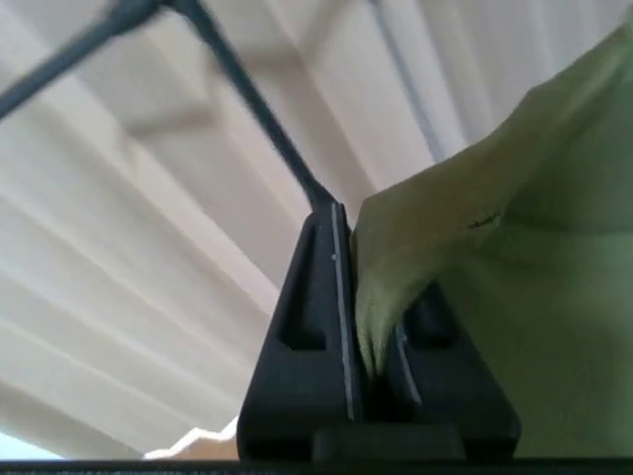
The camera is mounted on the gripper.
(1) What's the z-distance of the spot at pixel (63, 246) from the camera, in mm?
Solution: around 810 mm
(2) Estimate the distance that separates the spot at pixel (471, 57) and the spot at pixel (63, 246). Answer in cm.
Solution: around 77.8 cm
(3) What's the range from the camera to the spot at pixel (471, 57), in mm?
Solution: around 649 mm
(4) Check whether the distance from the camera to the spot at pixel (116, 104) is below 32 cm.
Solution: no
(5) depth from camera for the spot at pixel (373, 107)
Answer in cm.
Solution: around 66.7 cm
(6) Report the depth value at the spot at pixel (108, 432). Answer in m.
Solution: around 1.402 m
